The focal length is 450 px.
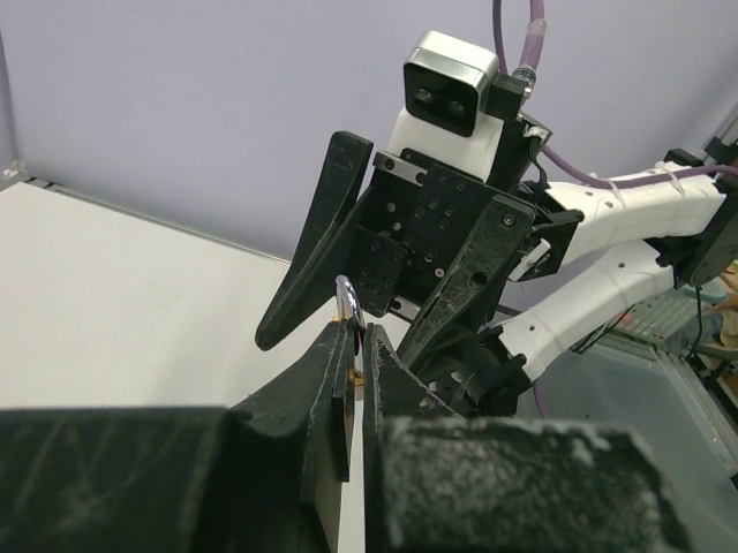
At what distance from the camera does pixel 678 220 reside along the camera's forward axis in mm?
420

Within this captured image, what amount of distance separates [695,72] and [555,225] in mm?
434

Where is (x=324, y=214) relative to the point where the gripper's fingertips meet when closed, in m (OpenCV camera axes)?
(-0.021, -0.051, 0.087)

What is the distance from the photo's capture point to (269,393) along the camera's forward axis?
8.6 centimetres

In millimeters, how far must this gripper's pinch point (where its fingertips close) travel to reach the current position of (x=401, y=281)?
119

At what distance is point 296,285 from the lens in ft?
0.732

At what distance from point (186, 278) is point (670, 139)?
0.730m

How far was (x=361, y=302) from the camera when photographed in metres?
0.272

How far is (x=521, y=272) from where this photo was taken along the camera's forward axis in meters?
0.342

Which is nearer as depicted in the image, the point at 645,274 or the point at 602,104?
the point at 645,274

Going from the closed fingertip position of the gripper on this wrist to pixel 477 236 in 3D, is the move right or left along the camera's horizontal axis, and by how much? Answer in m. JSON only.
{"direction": "right", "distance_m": 0.056}

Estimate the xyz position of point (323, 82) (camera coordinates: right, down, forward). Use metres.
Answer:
(-0.072, -0.284, 0.643)

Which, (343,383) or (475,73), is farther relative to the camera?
(475,73)

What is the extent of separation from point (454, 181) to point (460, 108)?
0.120 ft

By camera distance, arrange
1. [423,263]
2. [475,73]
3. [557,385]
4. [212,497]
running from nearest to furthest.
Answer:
[212,497]
[475,73]
[423,263]
[557,385]

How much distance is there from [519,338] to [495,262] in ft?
1.073

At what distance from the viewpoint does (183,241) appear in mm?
728

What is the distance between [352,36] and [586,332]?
19.00 inches

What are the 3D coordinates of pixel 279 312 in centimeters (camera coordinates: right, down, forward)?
(-4.5, 1.5, 21.7)

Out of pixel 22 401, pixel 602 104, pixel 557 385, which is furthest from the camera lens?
pixel 557 385

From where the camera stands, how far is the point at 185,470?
32 mm

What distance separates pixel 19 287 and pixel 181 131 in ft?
1.042

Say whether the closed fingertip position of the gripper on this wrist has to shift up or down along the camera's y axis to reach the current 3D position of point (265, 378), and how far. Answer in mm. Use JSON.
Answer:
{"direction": "down", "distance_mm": 107}

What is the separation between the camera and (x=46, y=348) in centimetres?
50.3

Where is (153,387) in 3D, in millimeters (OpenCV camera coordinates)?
(-250, 121, 509)

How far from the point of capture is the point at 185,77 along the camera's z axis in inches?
25.85

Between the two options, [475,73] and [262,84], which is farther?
[262,84]
